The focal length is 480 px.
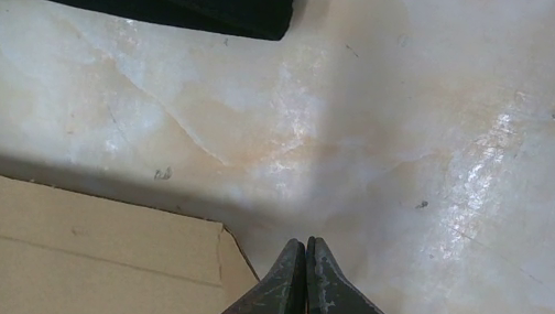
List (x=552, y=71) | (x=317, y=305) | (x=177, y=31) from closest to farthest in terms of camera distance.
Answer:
(x=317, y=305) → (x=552, y=71) → (x=177, y=31)

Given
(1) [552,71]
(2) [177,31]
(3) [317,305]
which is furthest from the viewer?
(2) [177,31]

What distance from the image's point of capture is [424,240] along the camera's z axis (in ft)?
0.497

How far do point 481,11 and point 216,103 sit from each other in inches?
3.23

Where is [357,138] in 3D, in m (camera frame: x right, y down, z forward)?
(0.025, -0.006, 0.146)

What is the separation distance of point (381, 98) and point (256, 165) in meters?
0.045

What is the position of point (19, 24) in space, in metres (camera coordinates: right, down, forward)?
(-0.081, -0.041, 0.159)

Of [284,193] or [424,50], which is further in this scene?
[284,193]

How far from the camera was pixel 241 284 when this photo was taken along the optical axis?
0.167 metres

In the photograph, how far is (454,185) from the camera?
5.66 inches

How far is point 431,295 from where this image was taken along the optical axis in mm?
157

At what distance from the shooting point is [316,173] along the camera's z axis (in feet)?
0.500

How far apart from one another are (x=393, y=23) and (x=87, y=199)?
115 mm

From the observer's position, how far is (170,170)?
163 mm

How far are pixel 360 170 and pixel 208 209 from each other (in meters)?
0.054

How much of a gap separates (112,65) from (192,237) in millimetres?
61

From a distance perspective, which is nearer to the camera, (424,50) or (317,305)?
(317,305)

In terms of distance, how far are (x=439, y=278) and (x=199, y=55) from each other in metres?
0.106

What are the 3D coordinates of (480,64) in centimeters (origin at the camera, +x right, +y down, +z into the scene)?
(5.8, -2.6, 13.2)

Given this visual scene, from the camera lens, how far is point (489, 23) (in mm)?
128

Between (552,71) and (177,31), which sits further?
(177,31)

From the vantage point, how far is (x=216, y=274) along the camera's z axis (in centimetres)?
16.8

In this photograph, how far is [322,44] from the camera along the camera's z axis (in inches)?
5.50
